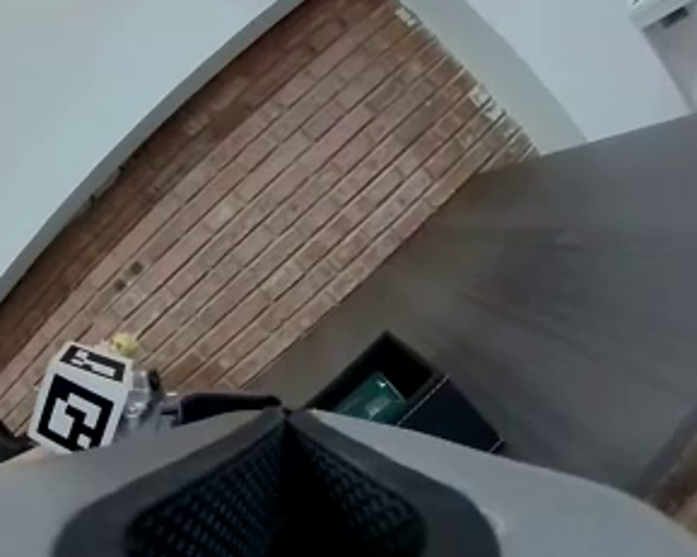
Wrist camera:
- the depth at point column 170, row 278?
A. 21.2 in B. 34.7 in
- B. 34.7 in
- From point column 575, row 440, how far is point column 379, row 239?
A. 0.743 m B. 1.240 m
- A. 0.743 m
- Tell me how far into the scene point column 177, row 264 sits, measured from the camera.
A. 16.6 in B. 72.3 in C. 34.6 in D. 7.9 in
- C. 34.6 in
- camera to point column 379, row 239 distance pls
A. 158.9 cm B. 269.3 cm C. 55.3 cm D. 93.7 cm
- D. 93.7 cm
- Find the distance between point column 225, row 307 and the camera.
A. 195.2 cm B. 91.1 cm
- B. 91.1 cm
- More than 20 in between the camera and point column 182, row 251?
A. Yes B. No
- A. Yes
